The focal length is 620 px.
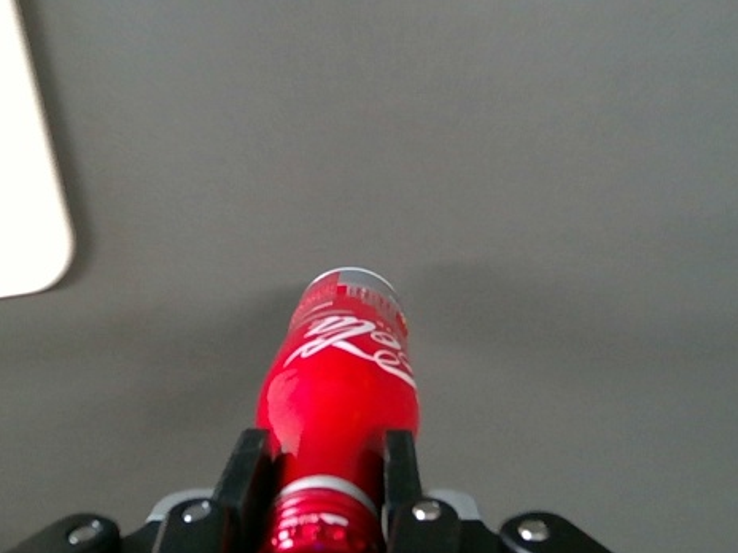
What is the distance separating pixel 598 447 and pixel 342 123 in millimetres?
269

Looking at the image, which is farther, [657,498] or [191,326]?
[657,498]

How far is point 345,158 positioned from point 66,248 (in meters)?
0.18

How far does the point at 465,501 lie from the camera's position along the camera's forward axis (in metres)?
0.13

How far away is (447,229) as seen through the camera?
14.64 inches

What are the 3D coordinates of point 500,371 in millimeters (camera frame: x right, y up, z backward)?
(83, -60, -395)

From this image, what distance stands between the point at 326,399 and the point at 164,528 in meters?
0.06

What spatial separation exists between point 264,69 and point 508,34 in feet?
0.46

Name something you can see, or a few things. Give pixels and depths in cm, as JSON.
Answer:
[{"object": "bottle", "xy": [337, 380], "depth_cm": 16.7}]

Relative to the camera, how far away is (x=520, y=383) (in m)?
0.40

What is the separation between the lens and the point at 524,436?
0.41 metres

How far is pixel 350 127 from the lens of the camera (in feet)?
1.17

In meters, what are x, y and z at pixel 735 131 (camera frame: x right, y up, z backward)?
(0.219, 0.087, -0.365)

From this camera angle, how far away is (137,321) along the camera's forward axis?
1.235ft

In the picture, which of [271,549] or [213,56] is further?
[213,56]

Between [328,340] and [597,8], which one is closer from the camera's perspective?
[328,340]

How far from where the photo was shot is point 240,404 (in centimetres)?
39.2

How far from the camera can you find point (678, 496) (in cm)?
42.2
